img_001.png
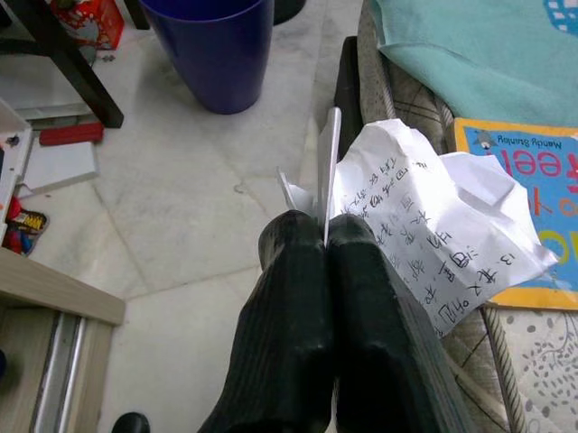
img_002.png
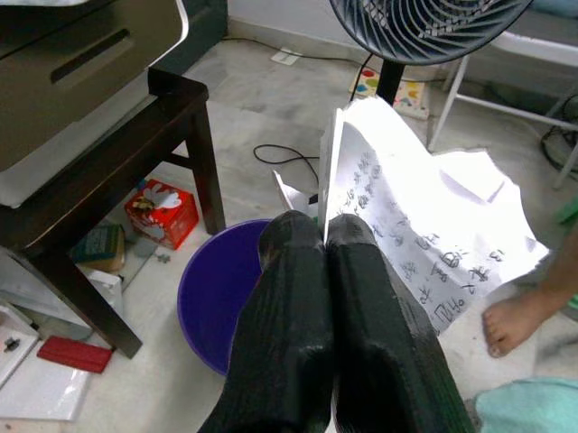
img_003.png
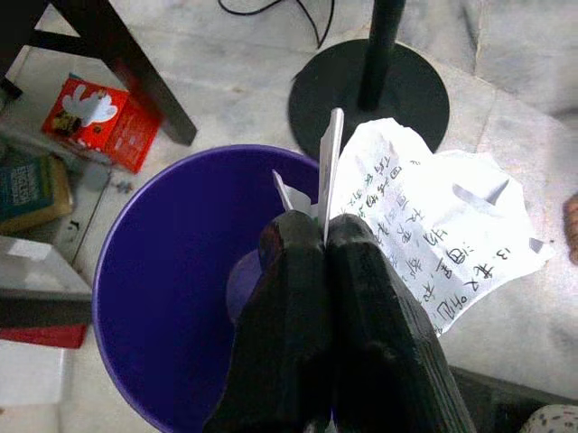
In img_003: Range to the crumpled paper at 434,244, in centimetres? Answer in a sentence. The estimated depth of the crumpled paper at 434,244 from the camera is 12.0cm.
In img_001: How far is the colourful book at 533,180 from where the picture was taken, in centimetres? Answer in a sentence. The depth of the colourful book at 533,180 is 34.6cm.
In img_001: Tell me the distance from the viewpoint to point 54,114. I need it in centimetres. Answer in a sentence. The z-distance from the camera to point 54,114 is 89.7cm.
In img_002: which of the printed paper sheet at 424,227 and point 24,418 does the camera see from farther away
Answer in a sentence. For the printed paper sheet at 424,227 versus point 24,418, the deeper object is point 24,418.
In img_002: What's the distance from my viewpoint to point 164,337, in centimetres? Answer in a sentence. The picture puts point 164,337 at a depth of 80.9cm.
